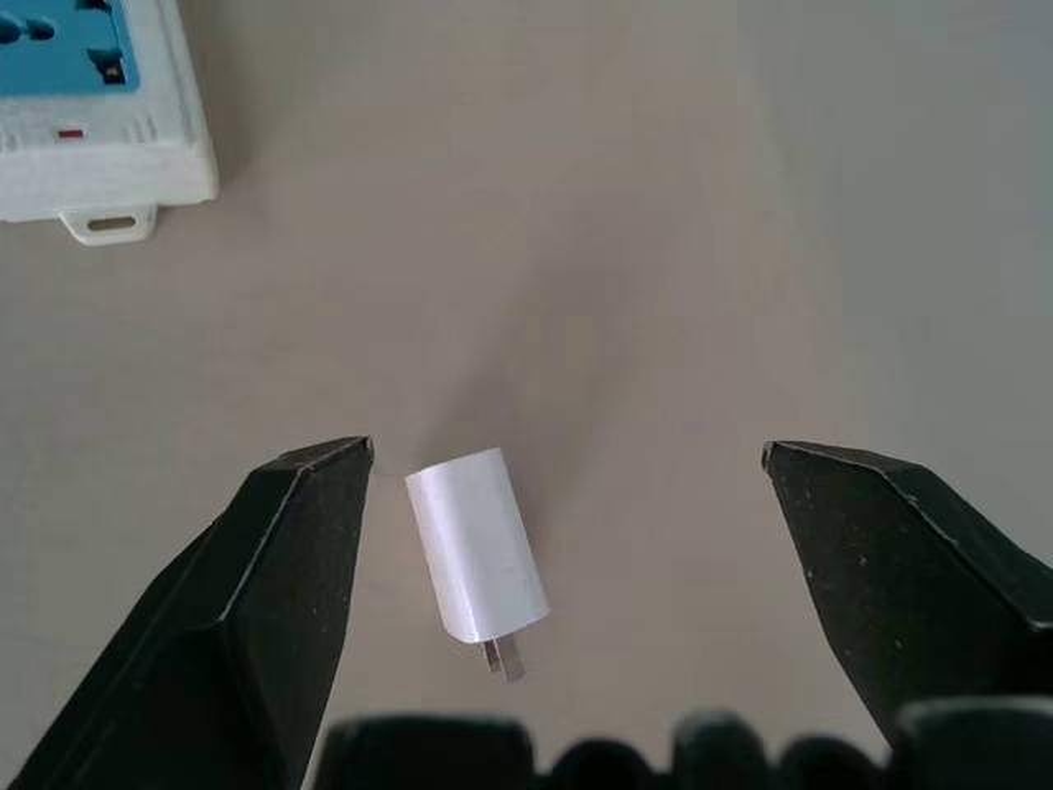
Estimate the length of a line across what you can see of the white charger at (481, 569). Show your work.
Real size ≈ 3.1 cm
Endpoints: (433, 584), (534, 555)
Size in pixels = √((534 − 433)² + (584 − 555)²) = 105 px
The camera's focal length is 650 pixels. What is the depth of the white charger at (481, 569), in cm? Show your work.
Depth = focal length × real size / size in pixels = 650 × 3.1 / 105 = 19.2 cm
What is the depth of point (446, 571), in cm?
18.7
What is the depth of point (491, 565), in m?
0.187
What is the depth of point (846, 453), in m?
0.088
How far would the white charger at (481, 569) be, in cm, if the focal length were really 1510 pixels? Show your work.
Depth = focal length × real size / size in pixels = 1510 × 3.1 / 105 = 44.6 cm
